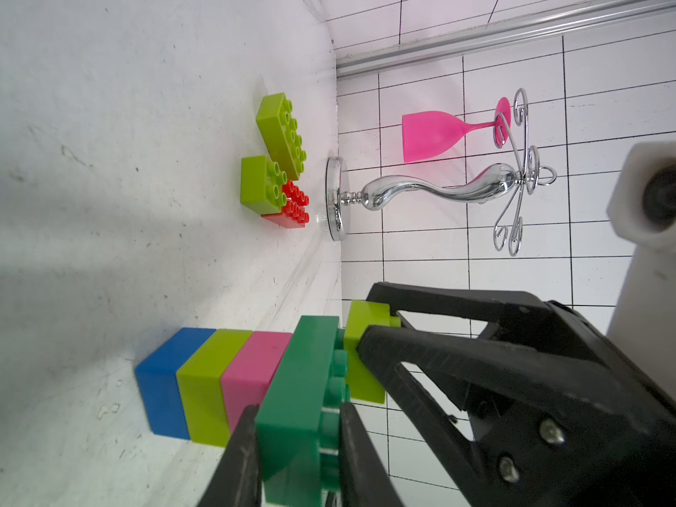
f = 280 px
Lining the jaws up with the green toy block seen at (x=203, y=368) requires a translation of four centimetres to the left and zero centimetres up.
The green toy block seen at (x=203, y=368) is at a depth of eleven centimetres.
